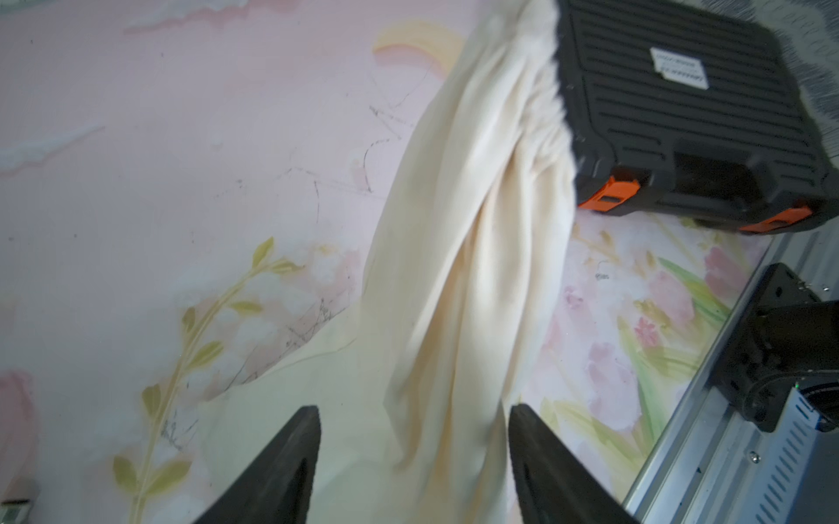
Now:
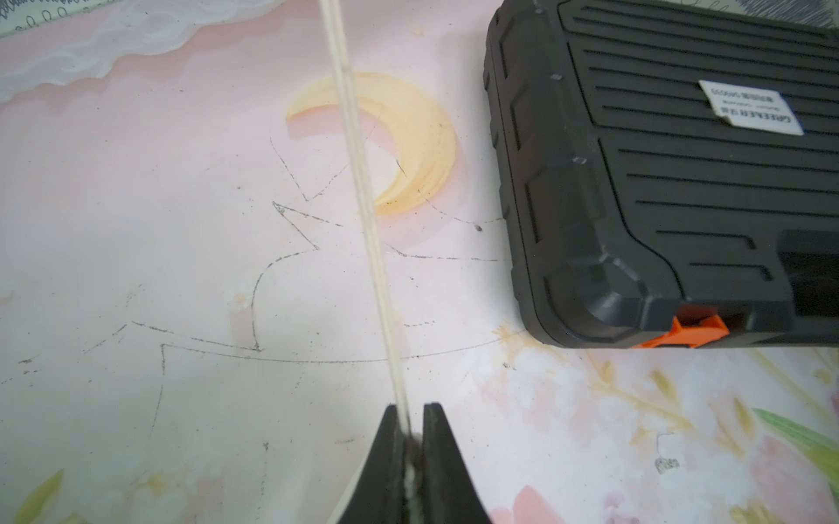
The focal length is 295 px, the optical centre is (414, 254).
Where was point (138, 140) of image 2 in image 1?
[276, 55]
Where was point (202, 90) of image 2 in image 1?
[313, 24]
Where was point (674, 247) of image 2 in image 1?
[616, 138]
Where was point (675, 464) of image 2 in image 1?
[607, 277]
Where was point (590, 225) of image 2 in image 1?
[572, 122]
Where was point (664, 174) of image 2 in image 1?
[618, 100]
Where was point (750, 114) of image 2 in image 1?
[677, 73]
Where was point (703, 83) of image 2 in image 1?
[652, 50]
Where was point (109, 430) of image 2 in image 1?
[293, 221]
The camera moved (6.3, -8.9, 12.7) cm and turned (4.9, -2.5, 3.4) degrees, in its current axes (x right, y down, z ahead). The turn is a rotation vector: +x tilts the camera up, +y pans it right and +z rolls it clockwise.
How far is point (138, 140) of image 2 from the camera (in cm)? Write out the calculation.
Same point in image 1: (276, 55)
Lens distortion: small, but non-square pixels can throw off triangulation
Depth by eye ~ 22.9 cm
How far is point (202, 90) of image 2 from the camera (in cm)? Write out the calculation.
Same point in image 1: (313, 24)
Lens distortion: small, but non-square pixels can throw off triangulation
Depth by eye ~ 25.4 cm
